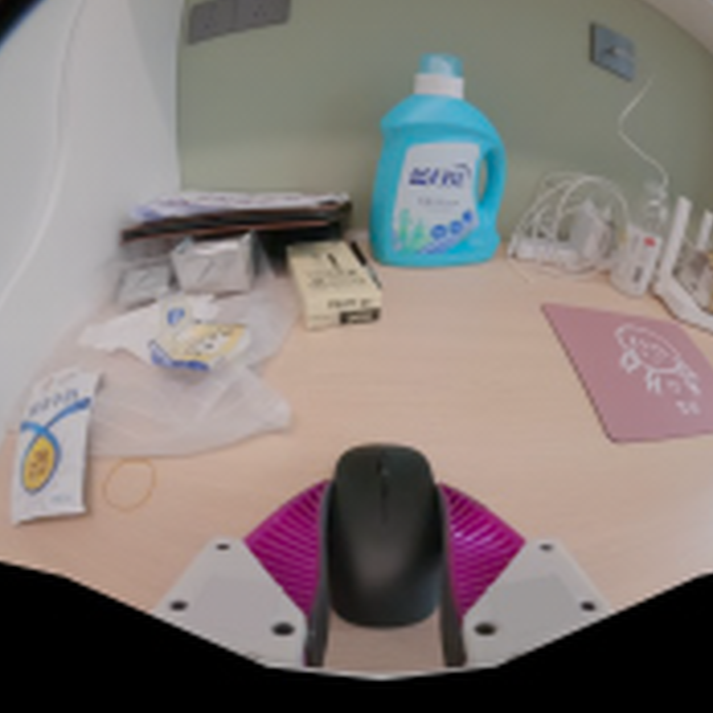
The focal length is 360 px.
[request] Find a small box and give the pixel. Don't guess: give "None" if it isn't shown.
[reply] 329,284
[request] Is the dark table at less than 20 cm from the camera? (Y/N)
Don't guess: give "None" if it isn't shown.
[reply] None
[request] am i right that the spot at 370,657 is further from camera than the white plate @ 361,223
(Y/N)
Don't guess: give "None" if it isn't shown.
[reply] None
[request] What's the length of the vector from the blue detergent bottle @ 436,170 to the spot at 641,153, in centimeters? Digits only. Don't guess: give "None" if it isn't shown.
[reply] 42
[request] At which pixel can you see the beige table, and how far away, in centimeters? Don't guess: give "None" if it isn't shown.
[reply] 415,370, 29 cm
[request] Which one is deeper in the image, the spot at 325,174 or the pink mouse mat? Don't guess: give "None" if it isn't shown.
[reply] spot at 325,174
